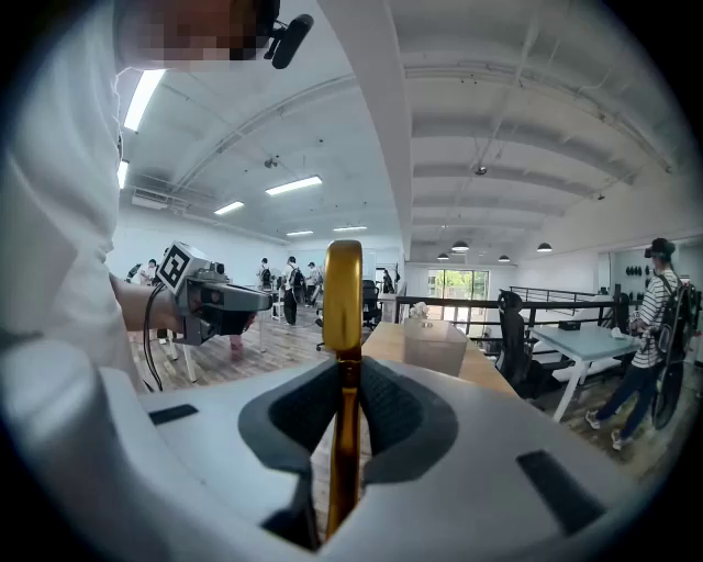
**Question:** Which lies at a shorter distance from the camera: the spot at pixel (x=432, y=247) or the spot at pixel (x=207, y=278)?
**Answer:** spot at pixel (x=207, y=278)

**Question:** Does the spot at pixel (x=348, y=284) lie beyond 0.2 meters of the camera? True or false?
**Answer:** false

**Question:** which of the spot at pixel (x=375, y=266) and the spot at pixel (x=321, y=337) does the camera see from farther away
**Answer:** spot at pixel (x=375, y=266)

**Question:** camera to the spot at pixel (x=287, y=194) distance pls
Use metres.
**Answer:** 4.4

**Question:** distance camera the spot at pixel (x=347, y=152)
Use metres.
**Answer:** 2.8

**Question:** How far apart are the spot at pixel (x=432, y=247) and the spot at pixel (x=207, y=278) in real space, point to point in metres?
**Answer:** 7.1

